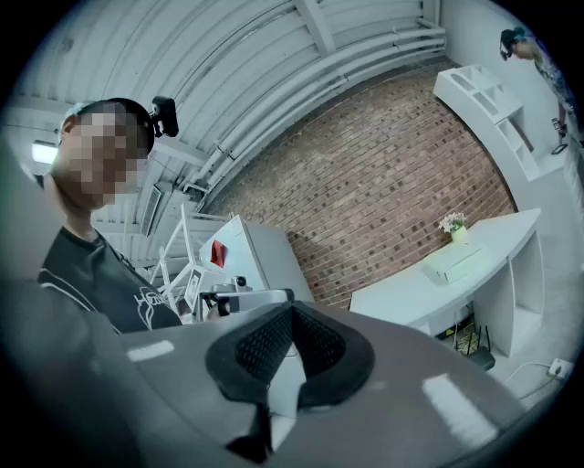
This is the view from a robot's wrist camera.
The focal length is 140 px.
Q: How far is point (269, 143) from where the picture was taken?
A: Approximately 149.7 centimeters.
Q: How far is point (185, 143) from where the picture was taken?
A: Approximately 129.8 centimeters.
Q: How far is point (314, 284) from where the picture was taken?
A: Approximately 117.5 centimeters.
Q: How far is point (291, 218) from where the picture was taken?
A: Approximately 131.1 centimeters.
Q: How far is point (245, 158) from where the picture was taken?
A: Approximately 161.6 centimeters.
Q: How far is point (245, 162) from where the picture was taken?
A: Approximately 165.1 centimeters.
